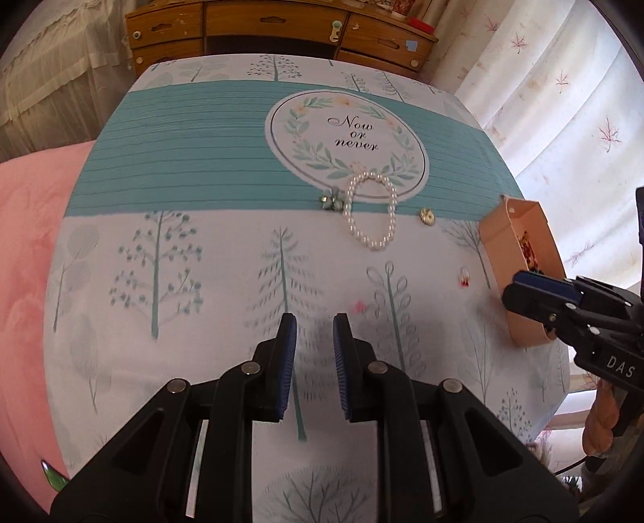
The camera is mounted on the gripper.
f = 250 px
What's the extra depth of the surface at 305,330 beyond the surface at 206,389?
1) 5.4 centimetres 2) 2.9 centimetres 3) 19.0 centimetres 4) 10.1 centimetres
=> 4
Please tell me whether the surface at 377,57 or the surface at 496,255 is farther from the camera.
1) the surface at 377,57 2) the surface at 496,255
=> 1
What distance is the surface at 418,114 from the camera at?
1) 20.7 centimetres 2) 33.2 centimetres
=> 2
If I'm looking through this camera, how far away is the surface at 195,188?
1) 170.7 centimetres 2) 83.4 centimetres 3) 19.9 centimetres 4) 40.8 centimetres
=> 3
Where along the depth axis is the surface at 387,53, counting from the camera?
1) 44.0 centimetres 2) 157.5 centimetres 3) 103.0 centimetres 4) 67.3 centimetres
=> 4
